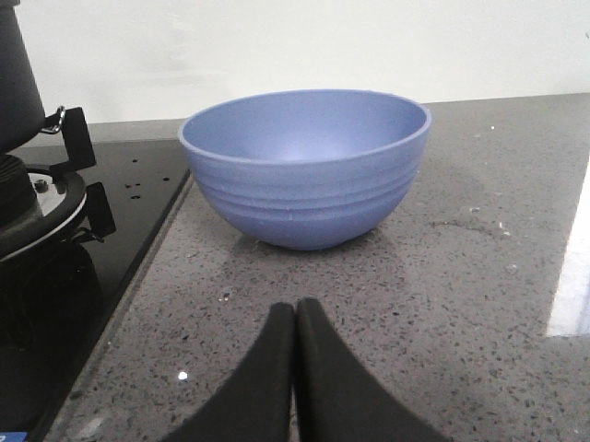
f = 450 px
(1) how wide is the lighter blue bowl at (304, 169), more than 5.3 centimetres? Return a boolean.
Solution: true
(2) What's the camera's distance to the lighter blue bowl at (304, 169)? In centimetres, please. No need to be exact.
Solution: 21 centimetres
